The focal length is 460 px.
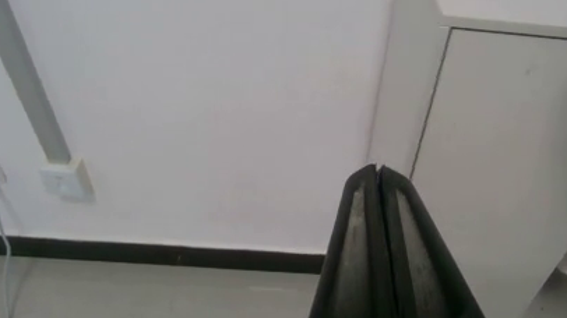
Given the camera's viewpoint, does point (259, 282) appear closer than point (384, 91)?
No

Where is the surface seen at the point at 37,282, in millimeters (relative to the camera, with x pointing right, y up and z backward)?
(-517, -264, -1012)

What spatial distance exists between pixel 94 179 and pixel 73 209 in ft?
0.356

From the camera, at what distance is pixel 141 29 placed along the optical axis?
0.703 meters

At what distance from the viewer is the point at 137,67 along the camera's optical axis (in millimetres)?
740

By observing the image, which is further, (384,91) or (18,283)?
(18,283)

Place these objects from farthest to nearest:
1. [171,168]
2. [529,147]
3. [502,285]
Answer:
[171,168] > [502,285] > [529,147]

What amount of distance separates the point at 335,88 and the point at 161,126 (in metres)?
0.302

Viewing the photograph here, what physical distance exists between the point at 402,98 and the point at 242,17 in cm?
28.7

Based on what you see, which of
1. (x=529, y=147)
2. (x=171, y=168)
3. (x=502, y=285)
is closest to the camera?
(x=529, y=147)

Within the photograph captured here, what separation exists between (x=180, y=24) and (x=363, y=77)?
0.275 metres

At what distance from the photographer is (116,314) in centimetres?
95.3

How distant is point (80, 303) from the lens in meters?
0.974

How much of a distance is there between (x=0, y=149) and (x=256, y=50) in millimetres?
510

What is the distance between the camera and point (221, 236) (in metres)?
0.972

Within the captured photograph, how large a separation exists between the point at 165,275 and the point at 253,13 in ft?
2.010

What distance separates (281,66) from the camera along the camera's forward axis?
2.332 ft

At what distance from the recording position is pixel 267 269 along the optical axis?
101.4cm

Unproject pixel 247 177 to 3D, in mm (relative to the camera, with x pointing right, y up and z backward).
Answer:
(-63, -36, -860)

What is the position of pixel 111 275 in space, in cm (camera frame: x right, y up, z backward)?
(-36.8, -25.3, -101.7)

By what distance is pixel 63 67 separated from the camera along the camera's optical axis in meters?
0.755

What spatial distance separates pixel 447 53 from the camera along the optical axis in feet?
1.228

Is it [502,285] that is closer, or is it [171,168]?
[502,285]
